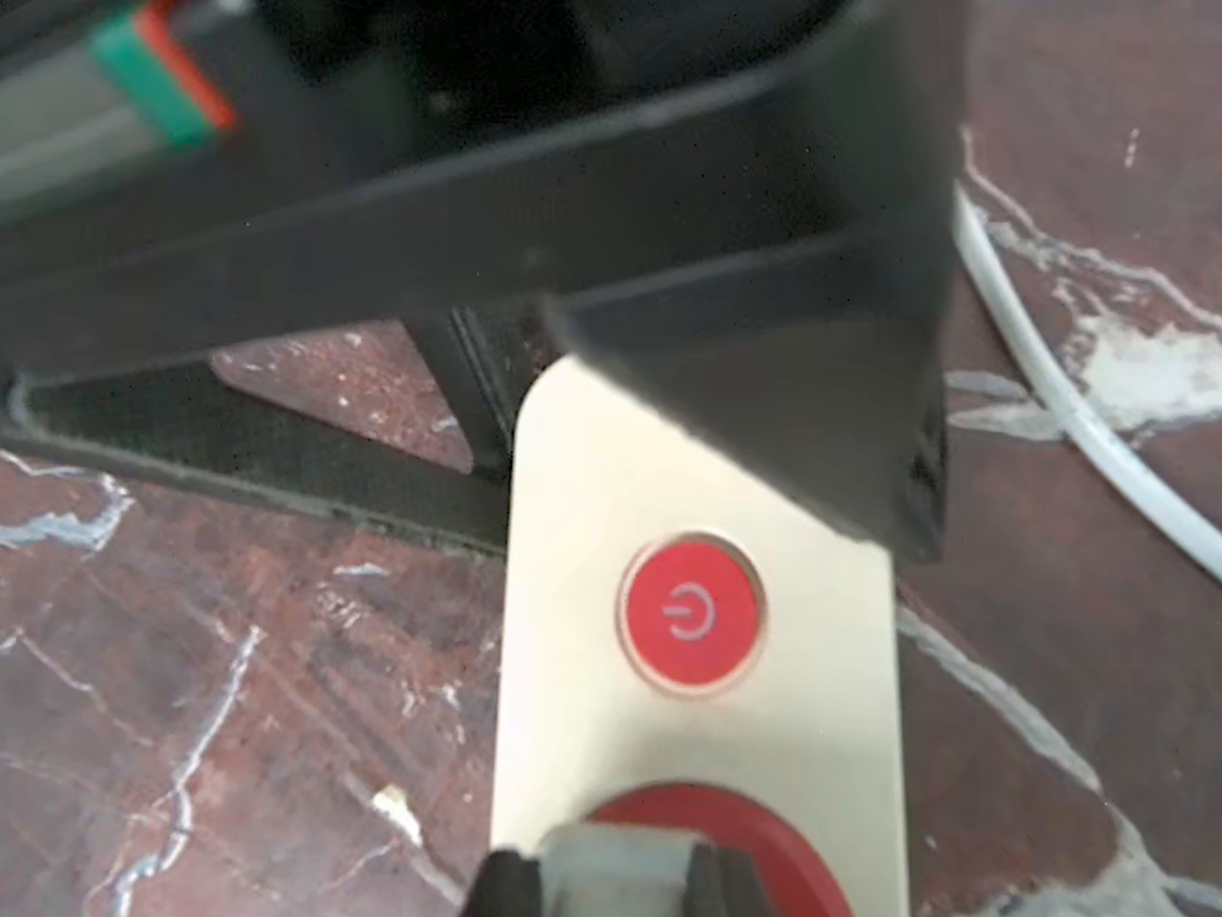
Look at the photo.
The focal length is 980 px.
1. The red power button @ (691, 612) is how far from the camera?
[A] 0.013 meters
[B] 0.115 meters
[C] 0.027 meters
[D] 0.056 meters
B
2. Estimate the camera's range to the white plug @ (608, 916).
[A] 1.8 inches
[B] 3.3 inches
B
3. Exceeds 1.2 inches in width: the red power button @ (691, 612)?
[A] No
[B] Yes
A
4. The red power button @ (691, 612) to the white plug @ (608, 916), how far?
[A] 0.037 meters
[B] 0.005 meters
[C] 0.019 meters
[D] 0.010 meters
A
